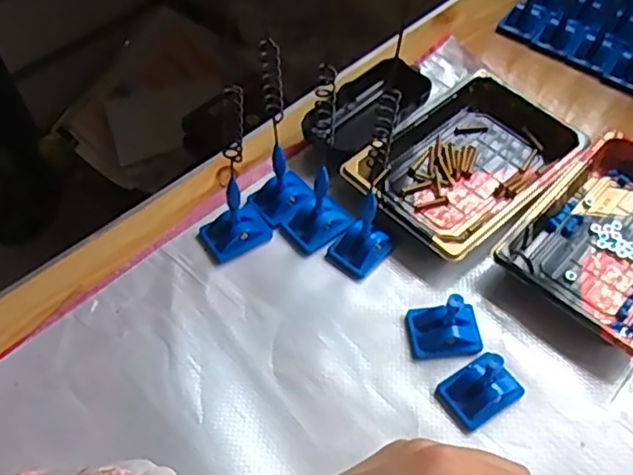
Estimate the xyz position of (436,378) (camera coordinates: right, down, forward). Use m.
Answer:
(0.076, 0.089, 0.394)

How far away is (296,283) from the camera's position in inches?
17.04

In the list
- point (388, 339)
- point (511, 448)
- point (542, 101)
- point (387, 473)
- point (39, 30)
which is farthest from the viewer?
point (39, 30)

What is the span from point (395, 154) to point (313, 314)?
0.497ft

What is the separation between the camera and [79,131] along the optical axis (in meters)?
1.136

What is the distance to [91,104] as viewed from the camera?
3.726 ft

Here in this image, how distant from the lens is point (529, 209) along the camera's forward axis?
446 mm

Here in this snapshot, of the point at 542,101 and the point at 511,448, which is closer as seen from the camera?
the point at 511,448

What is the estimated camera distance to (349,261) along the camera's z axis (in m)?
0.438

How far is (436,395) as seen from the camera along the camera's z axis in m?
0.386

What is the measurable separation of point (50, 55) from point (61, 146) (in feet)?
0.504

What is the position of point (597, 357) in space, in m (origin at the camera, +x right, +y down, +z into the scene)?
(0.179, 0.077, 0.402)

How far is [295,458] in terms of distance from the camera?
1.192 ft

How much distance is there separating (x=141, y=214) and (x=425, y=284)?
0.214 m

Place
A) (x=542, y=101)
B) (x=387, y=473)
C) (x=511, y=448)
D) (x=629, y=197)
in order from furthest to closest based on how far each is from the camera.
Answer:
(x=542, y=101), (x=629, y=197), (x=511, y=448), (x=387, y=473)

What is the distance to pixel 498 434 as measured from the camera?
37.2 cm

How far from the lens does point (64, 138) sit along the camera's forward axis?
1129 millimetres

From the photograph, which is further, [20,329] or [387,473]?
[20,329]

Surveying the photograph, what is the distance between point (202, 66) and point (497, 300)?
90.4 centimetres

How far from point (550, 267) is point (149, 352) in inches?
10.90

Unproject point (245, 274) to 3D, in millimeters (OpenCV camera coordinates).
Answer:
(-49, 26, 436)

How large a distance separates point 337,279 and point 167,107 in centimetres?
84.1

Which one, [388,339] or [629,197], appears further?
[629,197]
